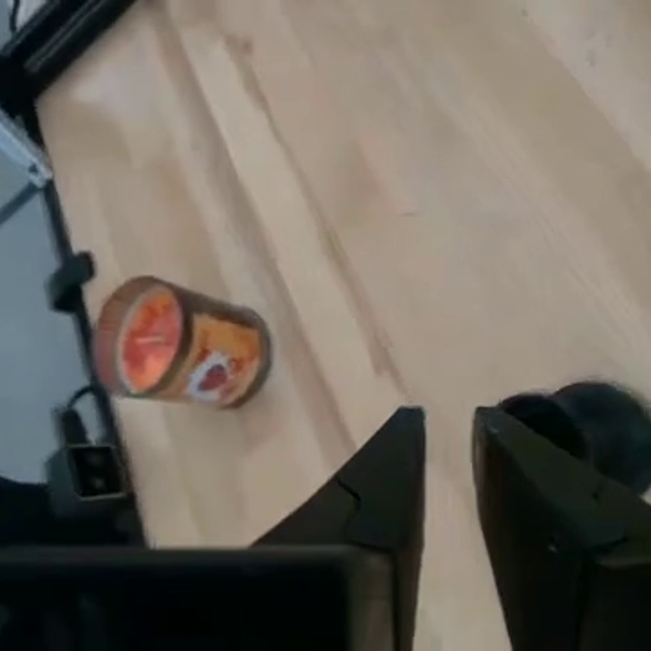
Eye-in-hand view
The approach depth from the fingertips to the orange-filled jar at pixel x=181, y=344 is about 22 cm.
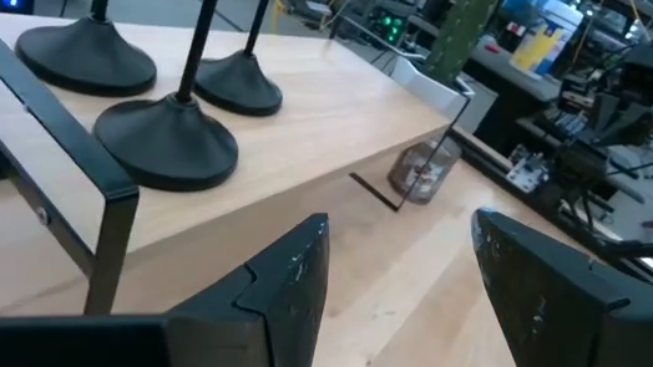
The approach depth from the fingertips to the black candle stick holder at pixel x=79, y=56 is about 12 cm.
